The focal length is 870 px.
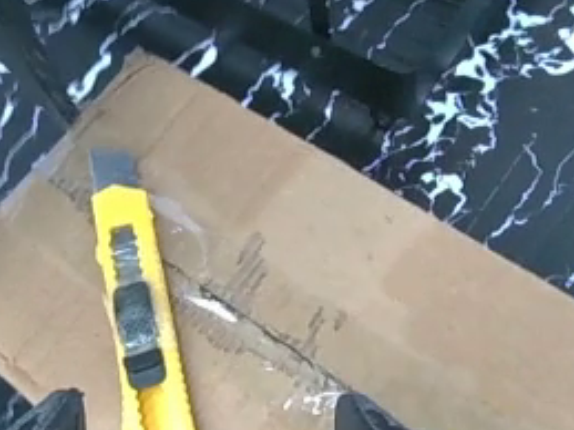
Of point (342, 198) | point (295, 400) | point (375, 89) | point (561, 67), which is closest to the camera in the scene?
point (295, 400)

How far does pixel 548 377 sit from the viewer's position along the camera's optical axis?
0.304 m

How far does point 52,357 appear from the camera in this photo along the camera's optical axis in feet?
1.059

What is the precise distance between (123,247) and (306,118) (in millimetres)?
260

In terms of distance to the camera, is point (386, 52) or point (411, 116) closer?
point (411, 116)

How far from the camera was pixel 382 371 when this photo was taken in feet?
1.012

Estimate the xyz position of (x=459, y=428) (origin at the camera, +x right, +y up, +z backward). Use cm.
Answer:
(5.9, -7.4, -29.8)

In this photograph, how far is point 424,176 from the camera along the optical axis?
1.778 ft

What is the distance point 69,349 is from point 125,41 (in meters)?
0.332

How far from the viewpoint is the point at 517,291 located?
31.9 cm

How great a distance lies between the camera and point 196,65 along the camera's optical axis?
593 millimetres

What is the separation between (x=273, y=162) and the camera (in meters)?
0.350

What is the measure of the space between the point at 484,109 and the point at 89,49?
0.879 feet

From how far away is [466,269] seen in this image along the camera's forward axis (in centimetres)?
32.5

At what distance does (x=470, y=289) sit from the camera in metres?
0.321

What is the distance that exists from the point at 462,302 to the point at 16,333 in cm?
16.9

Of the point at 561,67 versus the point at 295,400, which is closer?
the point at 295,400

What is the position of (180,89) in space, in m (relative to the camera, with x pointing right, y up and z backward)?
(-0.045, 0.052, -0.369)

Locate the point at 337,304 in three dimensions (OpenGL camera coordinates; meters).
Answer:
(0.018, -0.033, -0.321)

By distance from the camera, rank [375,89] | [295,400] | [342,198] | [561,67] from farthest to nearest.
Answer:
[561,67] > [375,89] > [342,198] > [295,400]

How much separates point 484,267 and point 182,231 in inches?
4.51

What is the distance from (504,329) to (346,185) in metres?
0.081

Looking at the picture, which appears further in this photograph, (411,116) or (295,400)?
(411,116)
